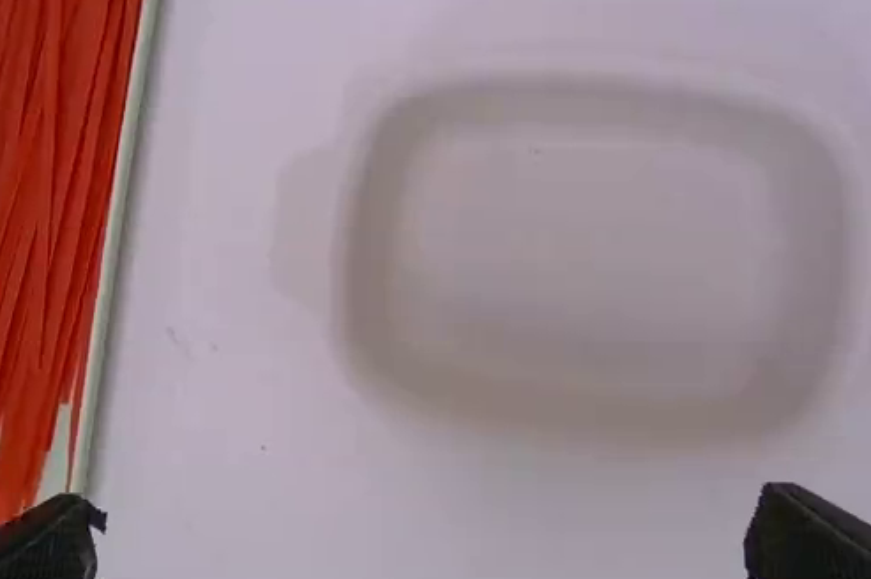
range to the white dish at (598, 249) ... 28.7 cm
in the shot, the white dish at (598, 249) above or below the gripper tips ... Above
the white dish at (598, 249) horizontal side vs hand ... Right
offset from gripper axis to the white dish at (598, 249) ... Right by 7.2 cm, down by 4.3 cm
